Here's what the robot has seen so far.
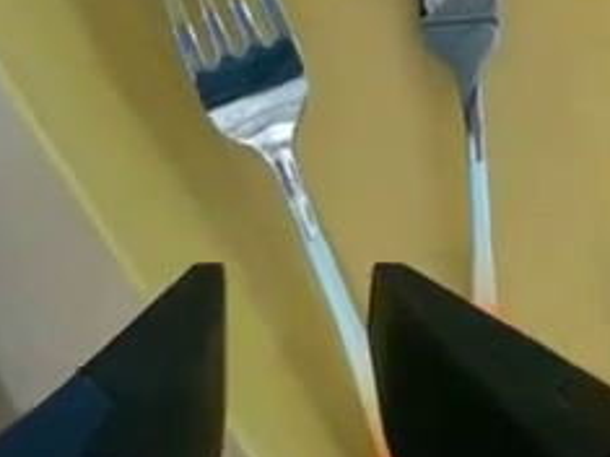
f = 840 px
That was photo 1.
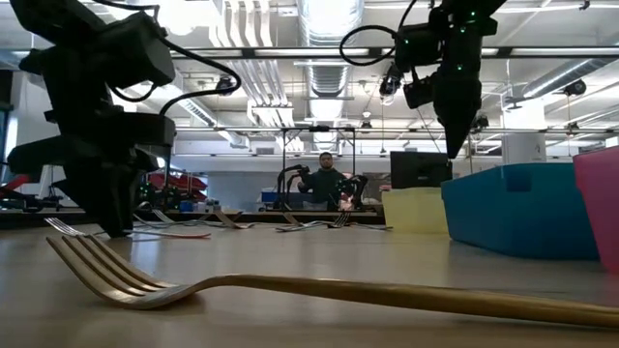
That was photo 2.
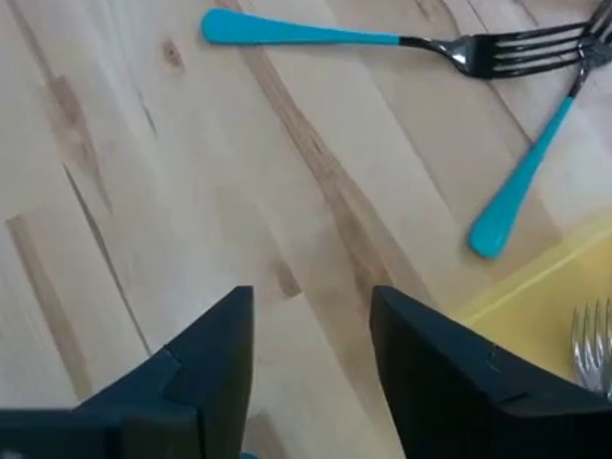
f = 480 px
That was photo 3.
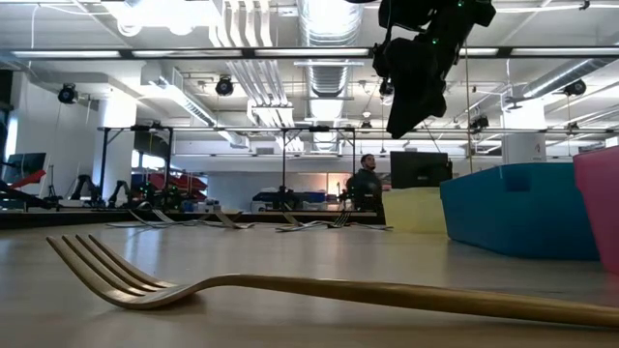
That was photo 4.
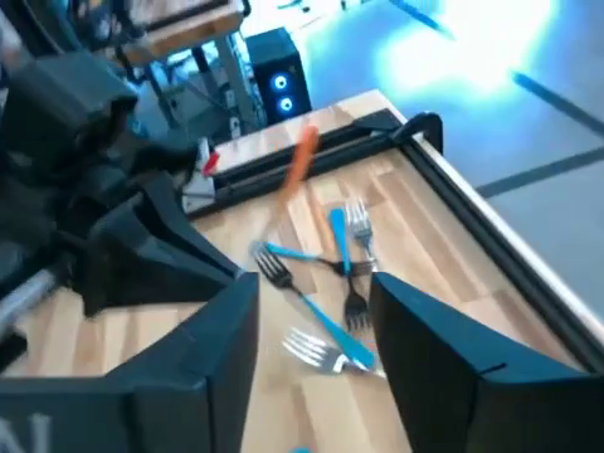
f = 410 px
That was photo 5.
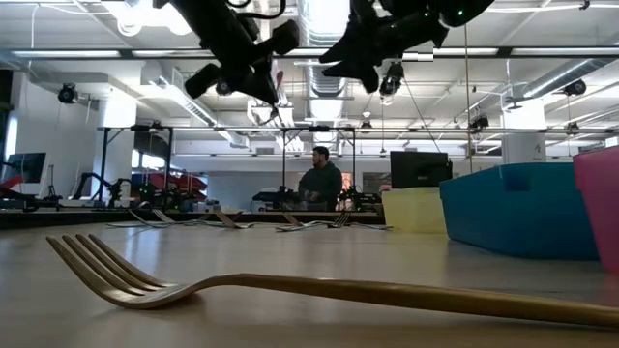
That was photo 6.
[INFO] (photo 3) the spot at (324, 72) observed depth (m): 0.268
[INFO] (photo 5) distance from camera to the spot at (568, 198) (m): 1.531
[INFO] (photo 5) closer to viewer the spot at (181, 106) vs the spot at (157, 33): spot at (157, 33)
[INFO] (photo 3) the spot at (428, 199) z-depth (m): 0.257
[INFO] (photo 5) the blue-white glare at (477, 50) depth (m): 2.482
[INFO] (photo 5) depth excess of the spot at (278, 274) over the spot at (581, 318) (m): 0.140
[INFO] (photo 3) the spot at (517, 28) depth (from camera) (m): 0.269
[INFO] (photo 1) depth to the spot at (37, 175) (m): 0.218
